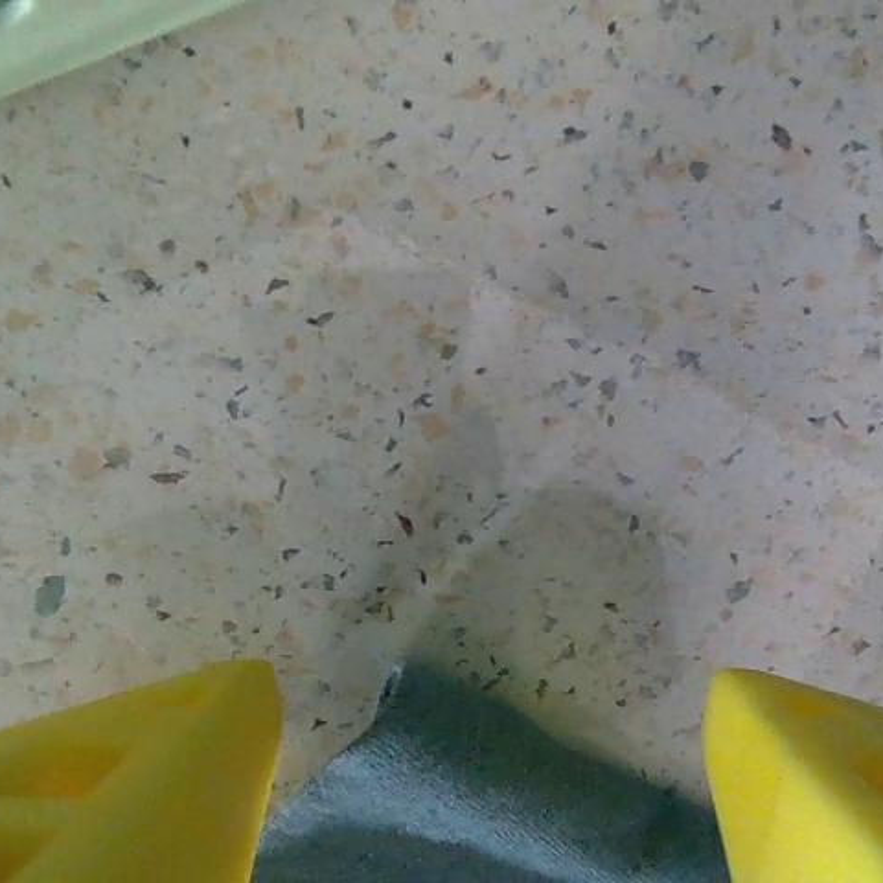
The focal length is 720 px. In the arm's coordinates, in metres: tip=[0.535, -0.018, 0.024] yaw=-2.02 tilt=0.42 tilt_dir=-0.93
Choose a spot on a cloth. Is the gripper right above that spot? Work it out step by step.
Cloth: pixel (453, 791)
Where the gripper would land: (477, 674)
Gap right in the image: about -0.004 m
Gap up in the image: about -0.017 m
Image right, in the arm's axes = (cos(yaw), sin(yaw)) = (cos(-2.02), sin(-2.02)) = (-0.434, -0.901)
Image up, in the arm's axes = (-sin(yaw), cos(yaw)) = (0.901, -0.434)
Move = gap right * image right + gap up * image up = -0.004 * (-0.434, -0.901) + (-0.017) * (0.901, -0.434) = (-0.014, 0.011) m
Target = tip + move = (0.535, -0.018) + (-0.014, 0.011) = (0.521, -0.007) m
Distance to move = sqrt((-0.014)^2 + 0.011^2) = 0.018 m
Lined up (within 0.02 m)? 0.018 < 0.02, so yes
